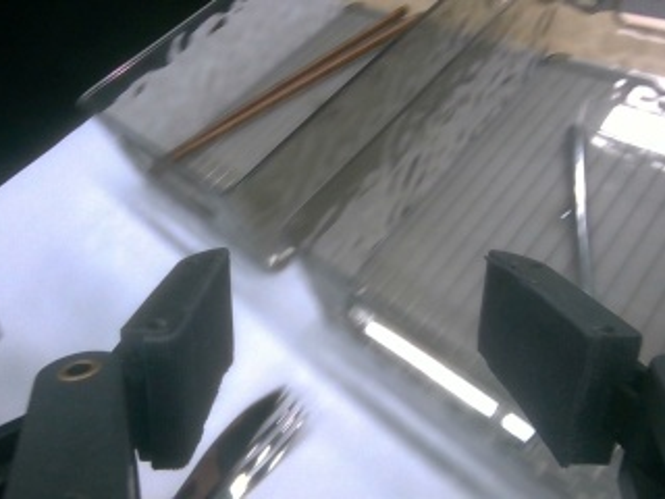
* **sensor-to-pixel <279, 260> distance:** 268 millimetres
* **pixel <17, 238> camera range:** 329 millimetres
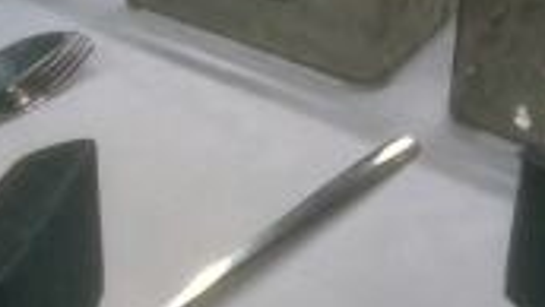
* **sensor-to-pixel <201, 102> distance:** 279 millimetres
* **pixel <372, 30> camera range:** 257 millimetres
